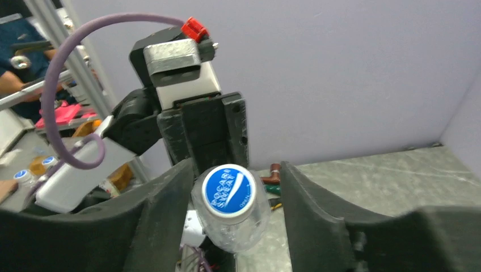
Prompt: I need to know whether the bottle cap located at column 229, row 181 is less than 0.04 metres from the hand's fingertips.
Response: yep

